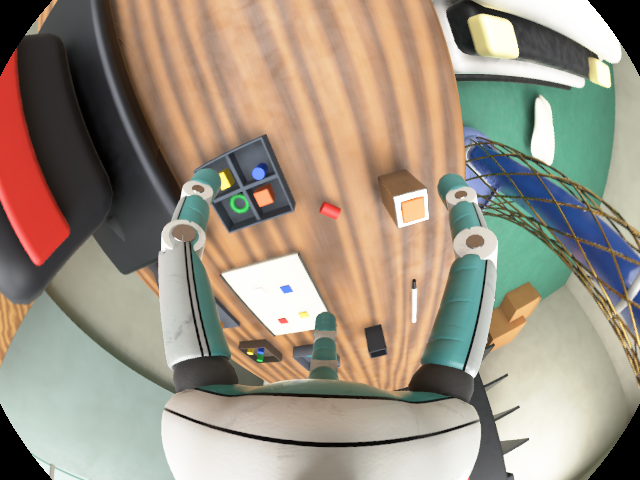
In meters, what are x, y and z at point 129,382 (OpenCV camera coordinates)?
(-1.233, 0.922, 0.788)

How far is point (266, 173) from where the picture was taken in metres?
0.309

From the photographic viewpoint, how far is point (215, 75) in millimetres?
218

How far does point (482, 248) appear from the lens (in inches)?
2.37

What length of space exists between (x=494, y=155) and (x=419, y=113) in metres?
0.709

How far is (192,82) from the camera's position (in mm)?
218

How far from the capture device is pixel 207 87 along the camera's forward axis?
0.227 meters

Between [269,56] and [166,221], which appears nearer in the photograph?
[269,56]

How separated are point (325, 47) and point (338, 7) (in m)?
0.070

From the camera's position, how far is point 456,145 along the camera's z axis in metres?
0.283

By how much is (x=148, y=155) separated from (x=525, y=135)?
2006 millimetres

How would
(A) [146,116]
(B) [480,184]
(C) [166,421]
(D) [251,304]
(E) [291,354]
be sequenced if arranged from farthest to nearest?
(B) [480,184] > (E) [291,354] > (D) [251,304] > (A) [146,116] > (C) [166,421]

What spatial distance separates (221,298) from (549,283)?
4.380 meters

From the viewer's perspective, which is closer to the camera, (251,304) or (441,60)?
(441,60)

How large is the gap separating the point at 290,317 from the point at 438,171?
45.4cm

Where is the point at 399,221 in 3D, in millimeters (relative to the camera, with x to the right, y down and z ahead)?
(106, -25, 275)

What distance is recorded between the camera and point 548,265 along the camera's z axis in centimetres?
179.7

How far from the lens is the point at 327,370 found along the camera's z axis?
116mm

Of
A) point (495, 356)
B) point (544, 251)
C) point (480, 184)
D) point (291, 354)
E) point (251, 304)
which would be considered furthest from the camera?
point (495, 356)

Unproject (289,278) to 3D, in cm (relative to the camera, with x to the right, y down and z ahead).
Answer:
(-6.1, 7.7, 42.7)

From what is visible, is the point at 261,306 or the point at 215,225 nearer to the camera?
the point at 215,225

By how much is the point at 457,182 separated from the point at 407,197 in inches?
6.58

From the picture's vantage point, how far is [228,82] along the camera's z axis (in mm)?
227
